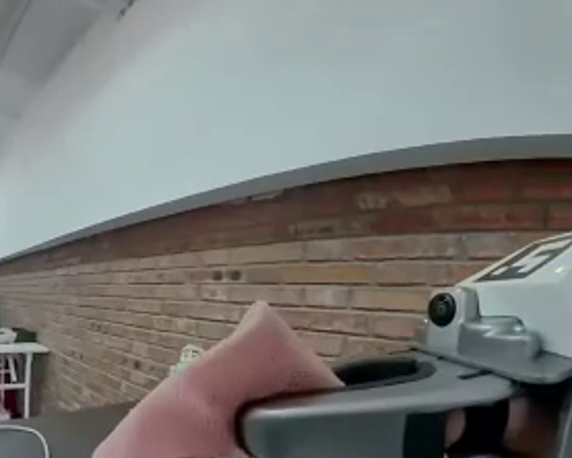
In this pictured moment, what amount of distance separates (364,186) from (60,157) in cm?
175.8

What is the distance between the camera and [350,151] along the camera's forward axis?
27.52 inches

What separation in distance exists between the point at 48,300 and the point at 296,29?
6.691ft

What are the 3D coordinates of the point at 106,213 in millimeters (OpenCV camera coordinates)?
(-726, -94, 1164)

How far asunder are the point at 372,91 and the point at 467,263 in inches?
15.99

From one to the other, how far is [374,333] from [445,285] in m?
0.186

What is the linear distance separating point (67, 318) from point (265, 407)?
188.1cm

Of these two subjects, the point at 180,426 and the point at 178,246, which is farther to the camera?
the point at 178,246

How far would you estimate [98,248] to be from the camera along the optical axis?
1400 mm

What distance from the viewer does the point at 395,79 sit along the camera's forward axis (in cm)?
68.8

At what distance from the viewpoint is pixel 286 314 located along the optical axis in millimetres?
837

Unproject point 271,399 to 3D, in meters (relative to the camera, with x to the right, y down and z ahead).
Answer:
(-0.003, 0.064, 0.109)

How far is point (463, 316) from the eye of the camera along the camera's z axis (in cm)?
14.8

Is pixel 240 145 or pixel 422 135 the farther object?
pixel 240 145

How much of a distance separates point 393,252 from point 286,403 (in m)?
0.690

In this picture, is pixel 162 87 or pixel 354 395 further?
pixel 162 87

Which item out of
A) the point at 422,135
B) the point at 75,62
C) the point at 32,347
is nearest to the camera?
the point at 422,135

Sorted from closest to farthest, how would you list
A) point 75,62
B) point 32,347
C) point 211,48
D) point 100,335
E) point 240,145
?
point 240,145
point 211,48
point 100,335
point 32,347
point 75,62

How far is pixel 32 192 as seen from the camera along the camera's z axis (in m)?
1.836

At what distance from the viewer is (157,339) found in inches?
41.00

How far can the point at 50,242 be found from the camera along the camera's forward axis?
1538 millimetres

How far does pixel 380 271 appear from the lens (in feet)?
2.470

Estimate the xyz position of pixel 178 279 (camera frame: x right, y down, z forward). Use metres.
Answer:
(-0.379, 0.174, 1.065)
